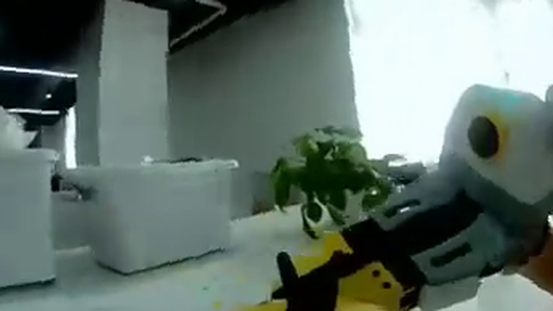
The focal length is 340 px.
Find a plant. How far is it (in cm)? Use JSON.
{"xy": [332, 169], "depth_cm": 96.2}
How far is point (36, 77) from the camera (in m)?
3.996
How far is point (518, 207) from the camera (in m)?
0.149
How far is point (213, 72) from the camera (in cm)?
384.0
